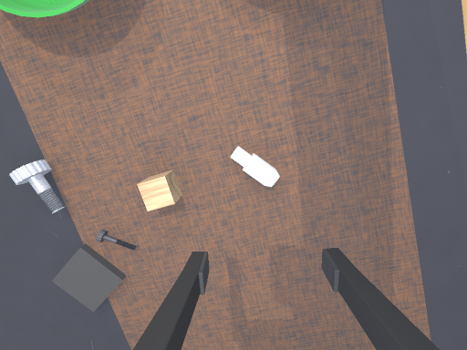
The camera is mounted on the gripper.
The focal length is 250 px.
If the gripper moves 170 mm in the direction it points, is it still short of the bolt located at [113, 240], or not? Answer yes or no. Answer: No.
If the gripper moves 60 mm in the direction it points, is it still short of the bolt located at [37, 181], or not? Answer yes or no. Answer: Yes.
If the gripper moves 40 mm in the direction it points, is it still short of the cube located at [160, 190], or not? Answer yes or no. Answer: Yes.
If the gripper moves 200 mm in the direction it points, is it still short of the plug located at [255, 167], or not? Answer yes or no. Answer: No.
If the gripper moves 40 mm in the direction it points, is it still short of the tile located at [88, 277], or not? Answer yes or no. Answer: Yes.
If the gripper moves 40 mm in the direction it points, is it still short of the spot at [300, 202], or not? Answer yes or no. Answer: Yes.
